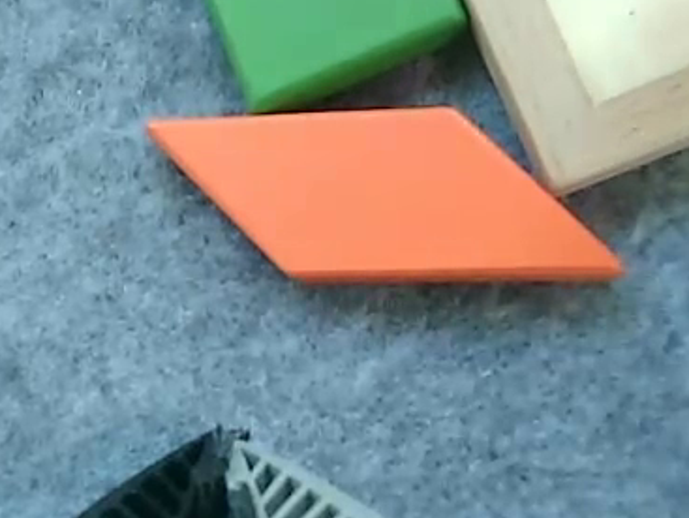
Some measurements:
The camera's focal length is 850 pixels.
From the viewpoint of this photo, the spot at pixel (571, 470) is 127 millimeters away.
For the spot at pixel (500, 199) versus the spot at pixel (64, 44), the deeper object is the spot at pixel (64, 44).
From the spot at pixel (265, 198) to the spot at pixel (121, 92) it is 36 millimeters.
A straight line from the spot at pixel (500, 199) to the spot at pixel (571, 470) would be 42 millimeters long.
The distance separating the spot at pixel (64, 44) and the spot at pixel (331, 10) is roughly 49 millimeters.
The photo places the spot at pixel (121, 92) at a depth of 145 millimeters.
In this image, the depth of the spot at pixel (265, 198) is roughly 129 millimeters.
